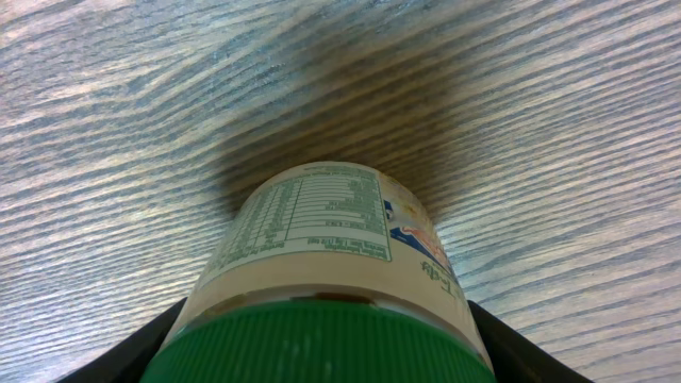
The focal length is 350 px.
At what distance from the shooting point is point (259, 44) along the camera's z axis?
0.094 m

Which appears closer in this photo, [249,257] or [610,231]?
[249,257]

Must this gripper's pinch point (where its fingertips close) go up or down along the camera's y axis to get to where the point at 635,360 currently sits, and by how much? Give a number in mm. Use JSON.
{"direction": "down", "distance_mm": 36}

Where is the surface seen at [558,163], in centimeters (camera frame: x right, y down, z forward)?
(6.8, -0.8, 10.6)

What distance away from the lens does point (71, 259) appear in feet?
0.416

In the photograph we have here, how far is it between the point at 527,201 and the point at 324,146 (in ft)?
0.224

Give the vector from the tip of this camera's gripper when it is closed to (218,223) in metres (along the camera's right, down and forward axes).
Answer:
(-0.041, -0.023, 0.024)

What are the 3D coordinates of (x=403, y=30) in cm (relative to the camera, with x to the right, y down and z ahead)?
(1.8, -4.2, 9.2)

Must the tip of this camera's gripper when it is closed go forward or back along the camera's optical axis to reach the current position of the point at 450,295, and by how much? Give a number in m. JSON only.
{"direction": "back", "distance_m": 0.026}

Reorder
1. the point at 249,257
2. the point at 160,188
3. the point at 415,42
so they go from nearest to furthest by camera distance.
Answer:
the point at 249,257
the point at 415,42
the point at 160,188

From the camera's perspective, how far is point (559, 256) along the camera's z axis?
0.396 feet

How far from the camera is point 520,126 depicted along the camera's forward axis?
0.333 feet

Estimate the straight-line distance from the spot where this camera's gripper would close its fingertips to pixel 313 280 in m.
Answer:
0.041

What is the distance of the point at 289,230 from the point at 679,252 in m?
0.137

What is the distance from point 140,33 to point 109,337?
0.124 meters

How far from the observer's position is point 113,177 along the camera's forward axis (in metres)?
0.112

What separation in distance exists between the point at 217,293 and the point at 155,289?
0.283 ft

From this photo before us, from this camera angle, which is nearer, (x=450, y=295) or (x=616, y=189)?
(x=450, y=295)

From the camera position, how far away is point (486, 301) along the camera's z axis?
13.0cm

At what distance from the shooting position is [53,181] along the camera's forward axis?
0.113 metres

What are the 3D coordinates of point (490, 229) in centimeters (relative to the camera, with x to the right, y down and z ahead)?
(5.2, 1.3, 11.7)

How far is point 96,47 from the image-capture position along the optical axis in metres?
0.095

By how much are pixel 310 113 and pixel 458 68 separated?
1.71 inches

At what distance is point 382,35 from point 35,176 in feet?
0.391

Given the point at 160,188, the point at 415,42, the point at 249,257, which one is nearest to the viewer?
the point at 249,257

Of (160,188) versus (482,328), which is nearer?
(482,328)

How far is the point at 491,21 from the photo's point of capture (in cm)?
9.0
